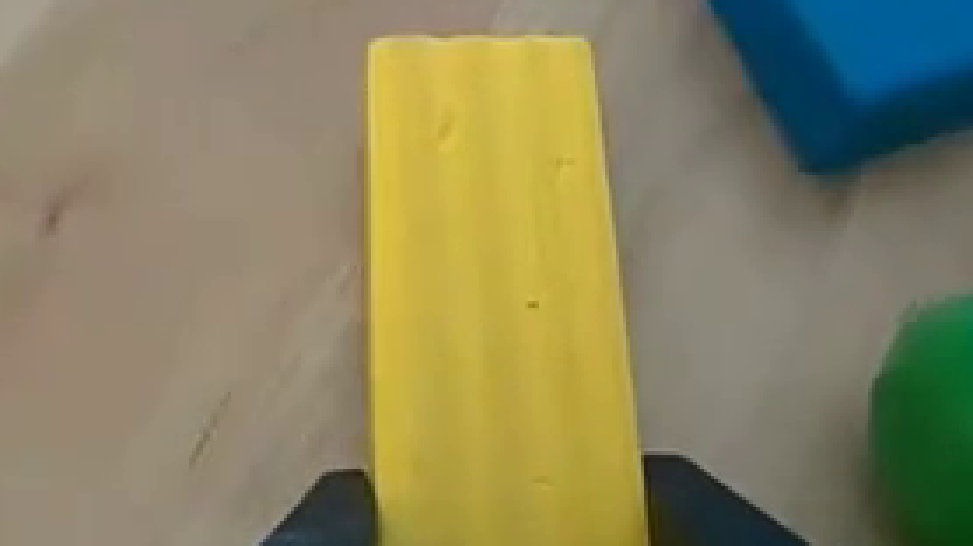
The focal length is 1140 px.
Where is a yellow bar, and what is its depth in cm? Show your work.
Pixel: (516, 390)
Opposite edges: (370, 410), (632, 399)
Span in pixels = √((632 − 370)² + (410 − 399)²) = 262 px
Real span ≈ 2.3 cm
Distance = focal length × real span / span in pixels = 1140 × 2.3 / 262 = 10.0 cm
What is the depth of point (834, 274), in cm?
12.3
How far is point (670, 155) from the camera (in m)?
0.129
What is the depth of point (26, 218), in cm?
12.8
